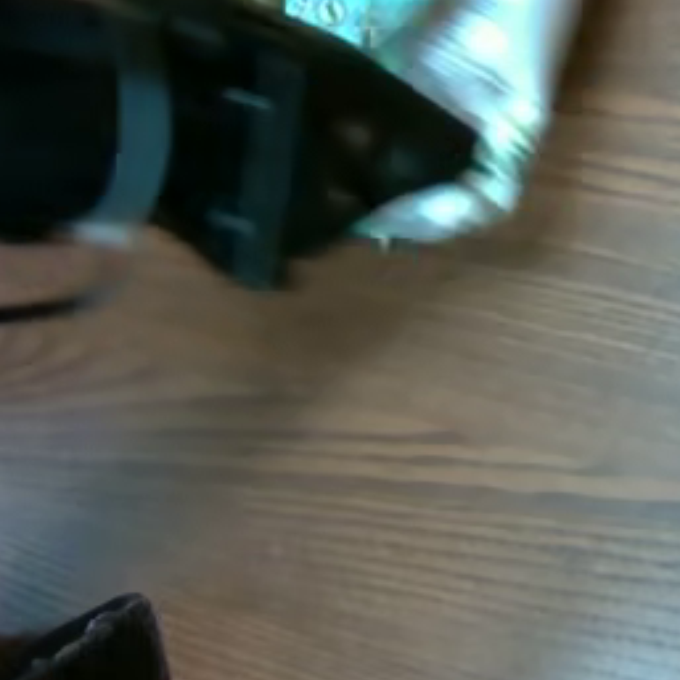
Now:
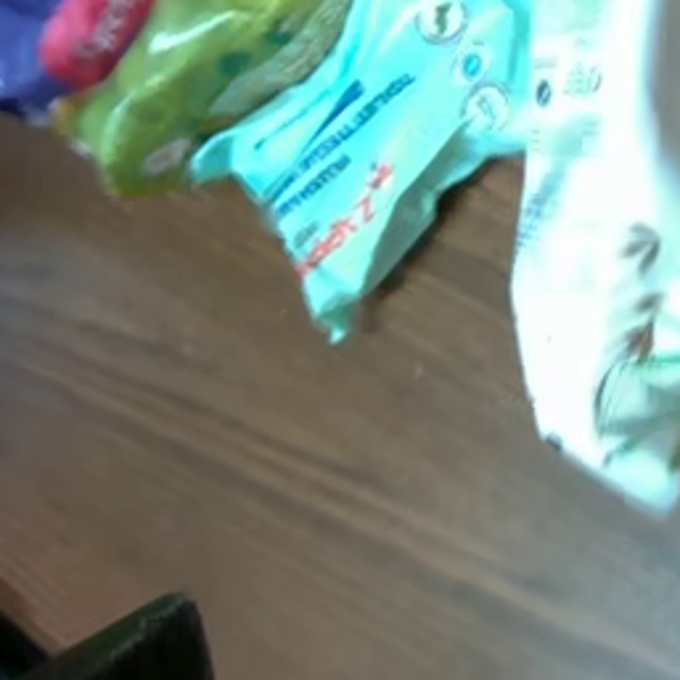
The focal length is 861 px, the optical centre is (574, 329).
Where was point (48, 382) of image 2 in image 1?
[162, 463]
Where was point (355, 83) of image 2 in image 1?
hidden
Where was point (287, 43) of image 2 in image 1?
hidden
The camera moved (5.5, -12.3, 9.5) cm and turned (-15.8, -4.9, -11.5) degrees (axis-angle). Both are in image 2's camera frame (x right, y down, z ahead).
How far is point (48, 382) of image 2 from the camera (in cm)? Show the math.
Same point in image 1: (162, 463)
Lens distortion: small
Corrected for the turn = (162, 463) rotated by (15.8, 4.9, 11.5) degrees = (252, 149)
Shift in y = 149 - 382 = -233 px
Pixels from centre = 149 - 329 = -180 px
Depth = (focal length * move down - pixels from centre * move ahead) / shift = (861 * (-12.3) - (-180) * 9.5) / (-233) = (-10590.3 - (-1710)) / (-233) = -8880.3 / (-233) = 38.1 cm
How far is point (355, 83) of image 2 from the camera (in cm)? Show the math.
Same point in image 1: hidden, so can't triangulate
Depth: about 23.4 cm
